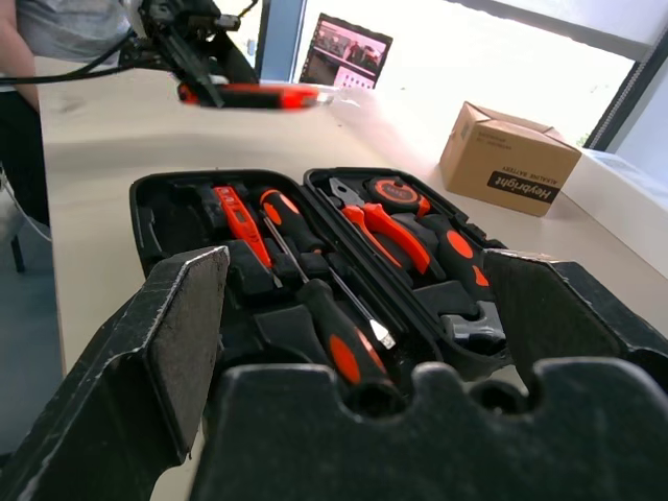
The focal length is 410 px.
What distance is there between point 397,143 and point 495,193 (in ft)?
0.592

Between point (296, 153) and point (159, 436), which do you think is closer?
point (159, 436)

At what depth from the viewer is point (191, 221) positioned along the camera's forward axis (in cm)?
32.3

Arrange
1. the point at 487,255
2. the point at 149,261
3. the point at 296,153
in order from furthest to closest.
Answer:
the point at 296,153 → the point at 149,261 → the point at 487,255

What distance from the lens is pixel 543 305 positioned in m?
0.076

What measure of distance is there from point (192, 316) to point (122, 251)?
262 mm

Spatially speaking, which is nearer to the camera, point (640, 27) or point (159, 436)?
point (159, 436)

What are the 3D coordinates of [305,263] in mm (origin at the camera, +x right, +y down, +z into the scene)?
(-16, 9, 283)

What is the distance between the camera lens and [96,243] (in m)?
0.303

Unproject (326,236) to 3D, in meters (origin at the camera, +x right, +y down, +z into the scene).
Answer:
(-0.002, -0.010, 0.318)

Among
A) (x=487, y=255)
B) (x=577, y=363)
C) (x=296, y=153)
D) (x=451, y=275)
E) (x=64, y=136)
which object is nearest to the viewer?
(x=577, y=363)

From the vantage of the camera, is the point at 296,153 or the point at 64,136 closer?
the point at 64,136

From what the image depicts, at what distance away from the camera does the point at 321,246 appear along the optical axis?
30.6cm

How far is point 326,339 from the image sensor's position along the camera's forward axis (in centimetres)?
23.4

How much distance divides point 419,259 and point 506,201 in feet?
0.849

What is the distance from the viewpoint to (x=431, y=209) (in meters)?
0.411

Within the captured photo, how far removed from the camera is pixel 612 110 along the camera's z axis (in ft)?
2.672

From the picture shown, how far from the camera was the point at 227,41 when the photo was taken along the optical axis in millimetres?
366

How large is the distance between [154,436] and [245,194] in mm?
297

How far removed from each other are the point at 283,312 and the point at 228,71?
25.2cm

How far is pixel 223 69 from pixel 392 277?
0.248 meters

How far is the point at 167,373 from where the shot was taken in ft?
0.206

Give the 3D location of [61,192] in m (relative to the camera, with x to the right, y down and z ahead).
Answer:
(-0.227, -0.049, 0.345)
